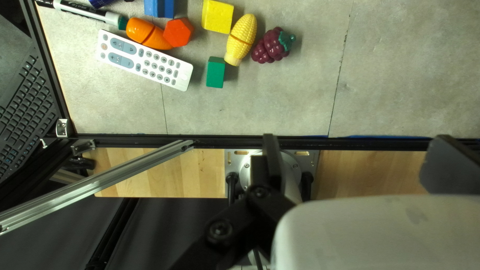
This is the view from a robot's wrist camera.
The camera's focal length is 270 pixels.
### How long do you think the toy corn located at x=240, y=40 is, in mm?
Probably 78 mm.

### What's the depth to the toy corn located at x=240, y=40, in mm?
Roughly 392 mm.

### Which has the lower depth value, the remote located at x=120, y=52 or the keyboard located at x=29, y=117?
It looks like the remote is nearer.

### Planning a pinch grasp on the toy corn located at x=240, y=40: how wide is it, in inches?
Something like 1.4 in.

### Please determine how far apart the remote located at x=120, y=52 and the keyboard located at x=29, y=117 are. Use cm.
Approximately 23.6 cm.

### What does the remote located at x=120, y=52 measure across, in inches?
1.8 in

